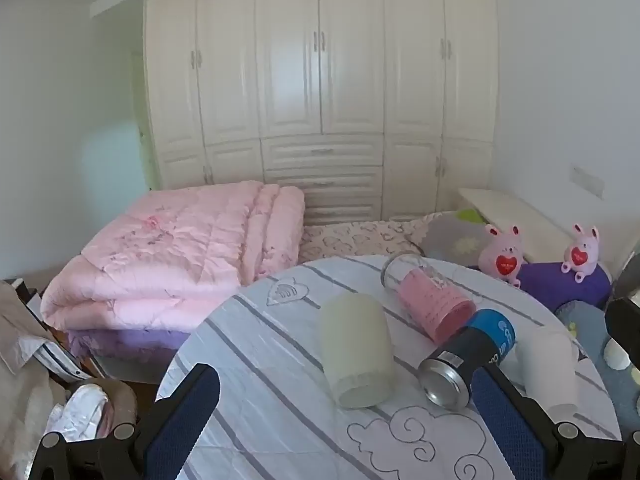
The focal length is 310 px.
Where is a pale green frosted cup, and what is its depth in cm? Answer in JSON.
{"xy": [356, 351], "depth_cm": 27.8}
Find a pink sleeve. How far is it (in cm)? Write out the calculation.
Pixel: (425, 299)
Edge pixels: (413, 320), (452, 283)
Apparent span = sqrt((452 - 413)**2 + (320 - 283)**2) = 54 px
Actual span ~ 6.5 cm
Distance = focal length * actual span / apparent span = 310 * 6.5 / 54 = 37.3 cm
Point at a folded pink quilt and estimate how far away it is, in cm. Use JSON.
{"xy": [177, 269], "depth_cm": 79.2}
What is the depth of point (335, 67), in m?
1.53
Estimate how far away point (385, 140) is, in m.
1.79
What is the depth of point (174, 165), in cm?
175.9
